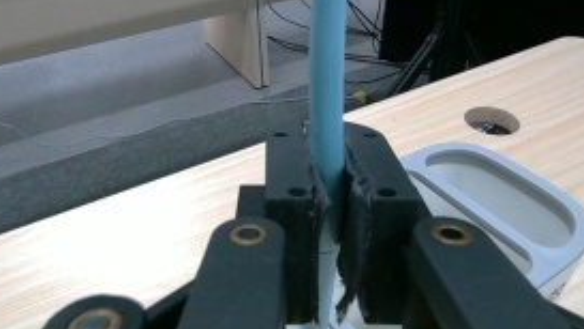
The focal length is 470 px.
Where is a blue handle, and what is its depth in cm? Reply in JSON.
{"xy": [328, 33], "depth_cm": 8.6}
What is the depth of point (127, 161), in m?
1.51
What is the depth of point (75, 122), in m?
1.71
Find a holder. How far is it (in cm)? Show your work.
Location: (516, 212)
Endpoints: (429, 147), (578, 262)
Apparent span = √((578 − 429)² + (262 − 147)²) = 188 px
Physical span ≈ 7.6 cm
Distance = focal length × physical span / apparent span = 470 × 7.6 / 188 = 19.0 cm
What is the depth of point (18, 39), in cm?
136.1
